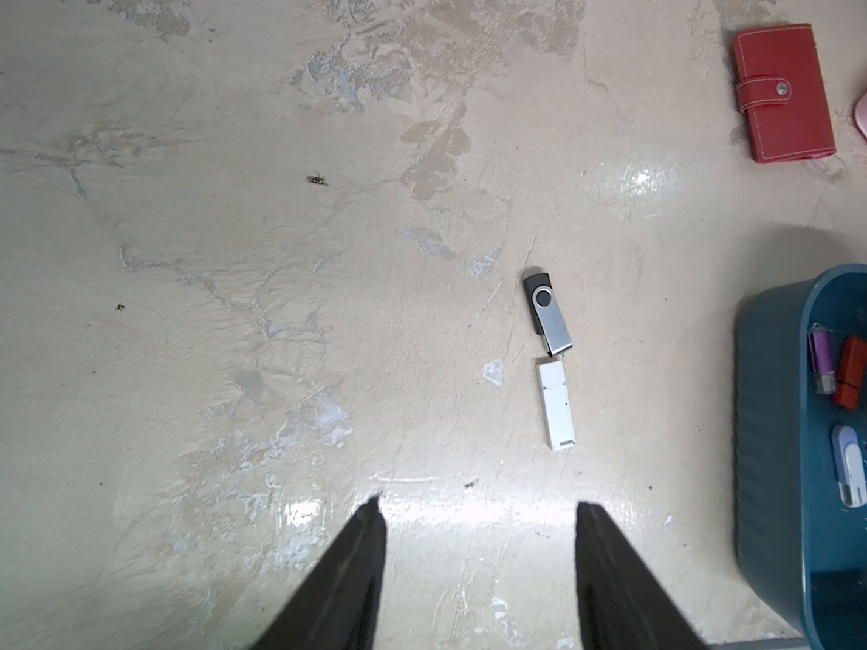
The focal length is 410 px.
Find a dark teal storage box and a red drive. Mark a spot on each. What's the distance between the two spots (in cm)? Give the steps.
Dark teal storage box: pixel (864, 578), depth: about 33.0 cm
Red drive: pixel (852, 368), depth: about 33.6 cm
Gap in the image plane: about 15.8 cm
Depth gap = 33.6 - 33.0 = 0.6 cm
Straight-line distance = sqrt(gap in the image plane^2 + depth gap^2) = sqrt(15.8^2 + 0.6^2) = 15.8 cm
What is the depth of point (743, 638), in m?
0.30
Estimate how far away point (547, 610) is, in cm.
27.5
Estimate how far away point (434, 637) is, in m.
0.26
